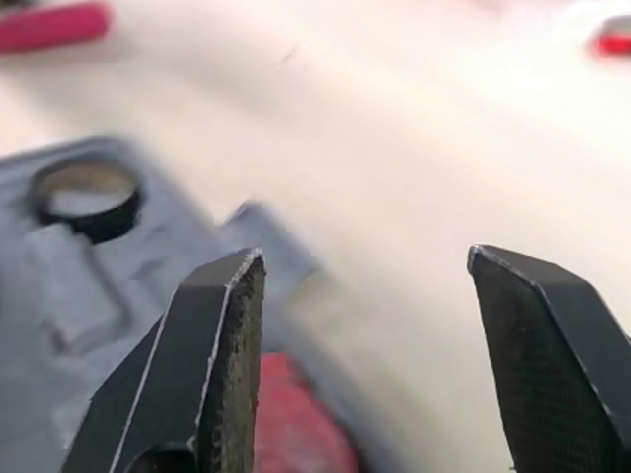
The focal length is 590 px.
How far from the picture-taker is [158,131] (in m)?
0.296

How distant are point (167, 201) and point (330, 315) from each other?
0.265 ft

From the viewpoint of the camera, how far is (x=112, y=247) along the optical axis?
21.6cm

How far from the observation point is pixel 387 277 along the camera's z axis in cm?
23.7

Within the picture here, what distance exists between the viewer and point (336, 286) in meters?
0.226

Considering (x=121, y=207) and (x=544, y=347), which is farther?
(x=121, y=207)

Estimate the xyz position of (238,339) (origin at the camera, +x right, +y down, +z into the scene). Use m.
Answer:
(-0.010, 0.013, 0.074)

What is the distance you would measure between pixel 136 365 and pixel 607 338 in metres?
0.053

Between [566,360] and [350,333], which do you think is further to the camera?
[350,333]

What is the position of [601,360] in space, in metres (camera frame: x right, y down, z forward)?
(0.031, 0.013, 0.064)

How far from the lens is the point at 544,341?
71 mm

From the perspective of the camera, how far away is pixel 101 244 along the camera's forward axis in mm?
216

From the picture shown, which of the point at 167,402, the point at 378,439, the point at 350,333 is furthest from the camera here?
the point at 350,333

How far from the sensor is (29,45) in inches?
13.29

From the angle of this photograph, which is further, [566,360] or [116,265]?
[116,265]

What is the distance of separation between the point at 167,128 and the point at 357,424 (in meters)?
0.189

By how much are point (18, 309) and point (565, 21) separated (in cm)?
50.0

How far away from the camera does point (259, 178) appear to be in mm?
276

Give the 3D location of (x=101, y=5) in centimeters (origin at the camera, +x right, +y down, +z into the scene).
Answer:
(-12.9, -14.0, 35.4)

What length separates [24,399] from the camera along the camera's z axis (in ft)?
0.559

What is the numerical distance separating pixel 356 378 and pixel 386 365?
1.4 cm

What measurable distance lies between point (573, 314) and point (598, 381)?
10 mm

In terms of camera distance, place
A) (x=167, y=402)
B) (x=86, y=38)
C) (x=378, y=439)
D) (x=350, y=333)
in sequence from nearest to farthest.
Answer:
(x=167, y=402), (x=378, y=439), (x=350, y=333), (x=86, y=38)
